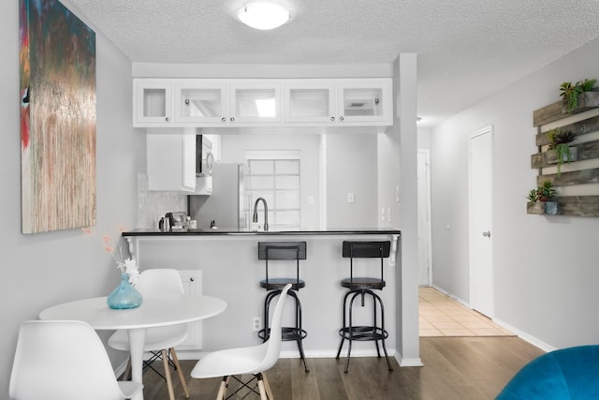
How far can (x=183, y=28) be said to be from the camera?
122 inches

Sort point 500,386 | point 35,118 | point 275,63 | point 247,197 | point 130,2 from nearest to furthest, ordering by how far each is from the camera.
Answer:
point 35,118 < point 130,2 < point 500,386 < point 275,63 < point 247,197

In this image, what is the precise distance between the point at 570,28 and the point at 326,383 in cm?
298

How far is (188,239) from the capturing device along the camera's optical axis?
12.4 feet

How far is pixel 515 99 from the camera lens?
14.9 ft

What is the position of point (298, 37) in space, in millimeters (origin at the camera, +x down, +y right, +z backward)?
(-1146, -10, -3279)

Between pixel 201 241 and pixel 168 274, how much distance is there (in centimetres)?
77

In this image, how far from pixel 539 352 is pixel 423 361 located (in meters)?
1.06

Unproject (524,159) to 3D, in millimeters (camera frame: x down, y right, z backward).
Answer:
(-378, 2115, -4352)

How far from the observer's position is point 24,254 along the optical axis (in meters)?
2.25

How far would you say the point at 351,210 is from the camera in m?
5.79

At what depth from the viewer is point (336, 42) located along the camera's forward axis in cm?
338

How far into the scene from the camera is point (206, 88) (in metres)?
3.81

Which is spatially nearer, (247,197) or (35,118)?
(35,118)

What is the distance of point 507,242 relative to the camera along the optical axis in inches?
184

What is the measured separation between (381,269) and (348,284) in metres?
0.39

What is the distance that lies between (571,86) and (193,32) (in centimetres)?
287

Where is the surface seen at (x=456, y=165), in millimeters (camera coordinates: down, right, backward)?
(-456, 2064, -6098)

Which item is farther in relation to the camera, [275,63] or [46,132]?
[275,63]

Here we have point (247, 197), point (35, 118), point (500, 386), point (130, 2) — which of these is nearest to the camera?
point (35, 118)

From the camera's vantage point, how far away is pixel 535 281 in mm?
4148

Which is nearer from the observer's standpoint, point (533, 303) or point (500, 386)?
point (500, 386)

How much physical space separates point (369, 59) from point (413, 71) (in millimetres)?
367
